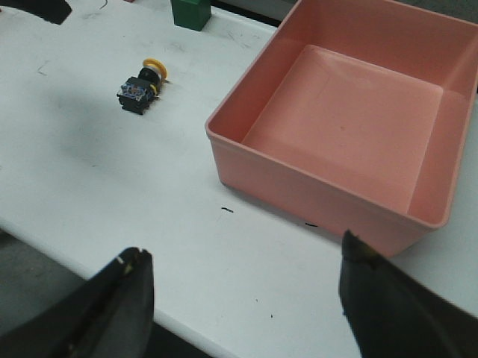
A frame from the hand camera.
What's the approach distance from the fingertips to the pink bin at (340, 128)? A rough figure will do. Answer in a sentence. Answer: The forward distance from the fingertips along the gripper's axis to the pink bin at (340, 128) is 388 mm.
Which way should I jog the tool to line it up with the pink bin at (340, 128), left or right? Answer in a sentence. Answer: The lateral correction needed for the pink bin at (340, 128) is to the right.
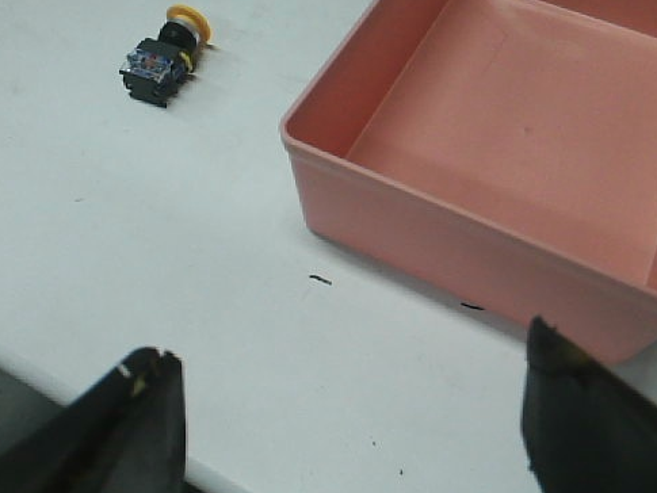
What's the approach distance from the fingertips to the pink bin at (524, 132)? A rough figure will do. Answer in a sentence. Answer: The forward distance from the fingertips along the gripper's axis to the pink bin at (524, 132) is 389 mm.
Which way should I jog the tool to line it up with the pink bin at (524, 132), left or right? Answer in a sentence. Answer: The lateral correction needed for the pink bin at (524, 132) is to the right.
